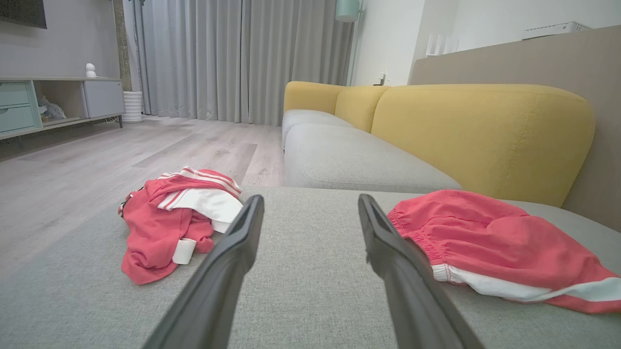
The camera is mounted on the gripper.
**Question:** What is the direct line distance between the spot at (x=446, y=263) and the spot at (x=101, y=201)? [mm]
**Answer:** 1416

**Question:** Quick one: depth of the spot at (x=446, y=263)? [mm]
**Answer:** 252

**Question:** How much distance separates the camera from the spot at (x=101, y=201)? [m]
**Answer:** 1.092

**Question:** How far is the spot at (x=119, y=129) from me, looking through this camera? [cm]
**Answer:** 241.2

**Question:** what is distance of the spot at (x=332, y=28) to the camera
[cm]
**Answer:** 334.1

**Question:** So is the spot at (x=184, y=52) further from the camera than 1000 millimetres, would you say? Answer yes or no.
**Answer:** Yes.

